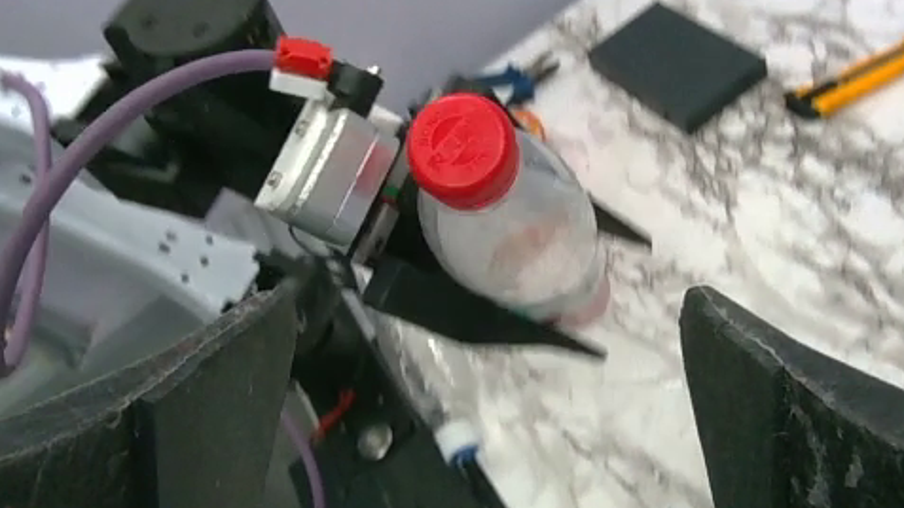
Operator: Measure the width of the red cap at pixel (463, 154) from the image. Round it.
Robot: Something like 3 centimetres.
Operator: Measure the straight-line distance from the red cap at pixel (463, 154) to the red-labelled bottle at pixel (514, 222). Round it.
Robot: Just about 6 centimetres.
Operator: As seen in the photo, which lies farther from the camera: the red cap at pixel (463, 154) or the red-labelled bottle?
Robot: The red-labelled bottle is farther.
